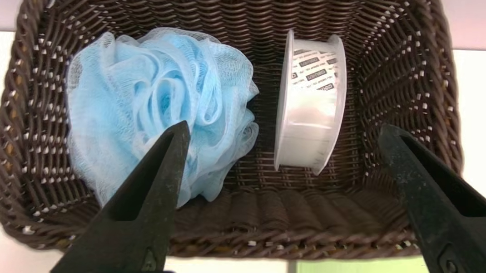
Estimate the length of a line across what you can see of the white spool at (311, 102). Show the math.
Actual size ~ 9.5 cm
Endpoints: (304, 166), (318, 42)
Apparent size = sqrt((318 - 304)**2 + (166 - 42)**2) = 125 px
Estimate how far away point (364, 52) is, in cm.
26.8
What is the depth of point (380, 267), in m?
0.262
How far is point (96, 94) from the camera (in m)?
0.171
